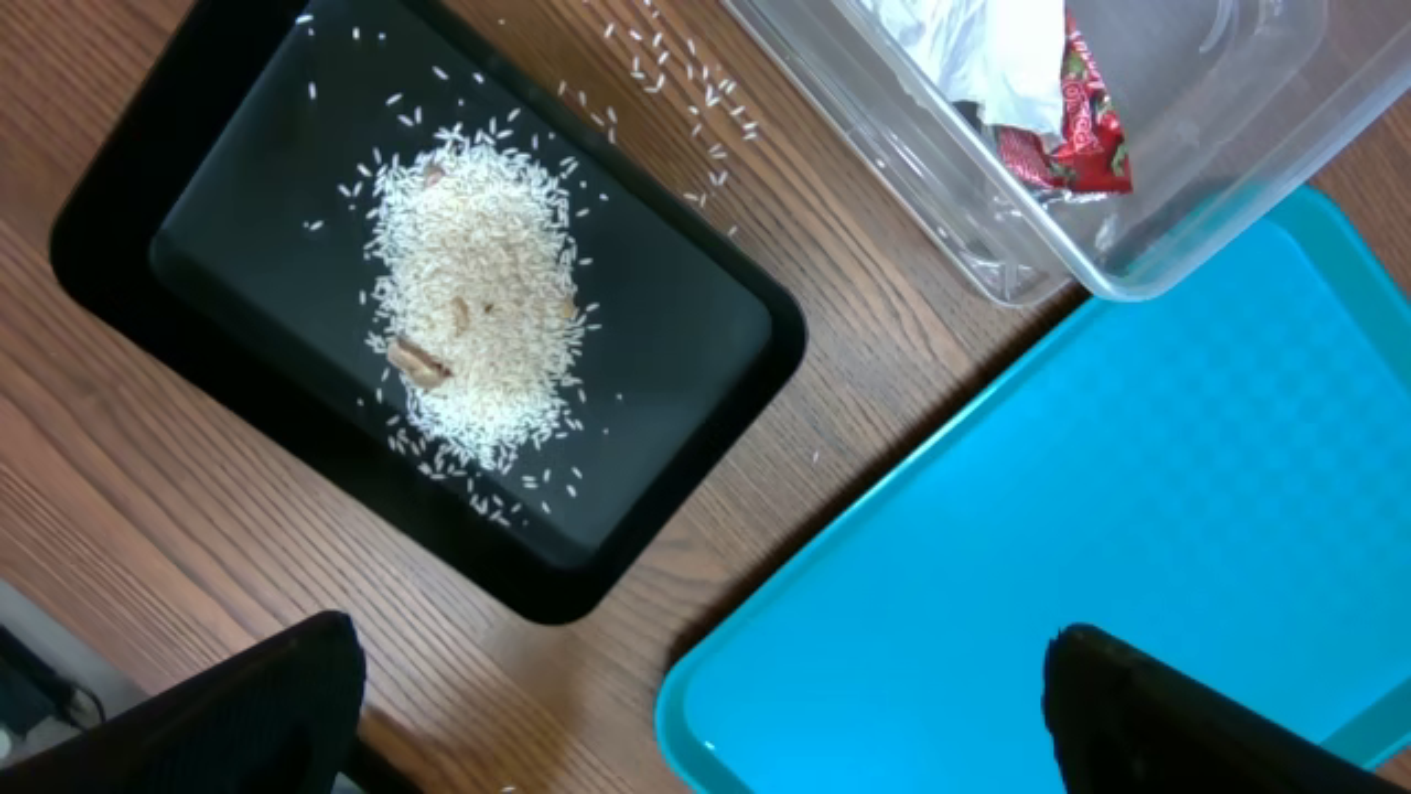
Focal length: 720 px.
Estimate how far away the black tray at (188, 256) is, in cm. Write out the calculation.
True size ~ 29.8 cm
Edge pixels: (150, 76), (706, 470)
Size in the image = sqrt((706 - 150)**2 + (470 - 76)**2) = 681 px
Depth = focal length * true size / size in the image = 720 * 29.8 / 681 = 31.5 cm
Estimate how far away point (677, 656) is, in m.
0.371
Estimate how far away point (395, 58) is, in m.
0.310
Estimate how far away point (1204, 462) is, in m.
0.356
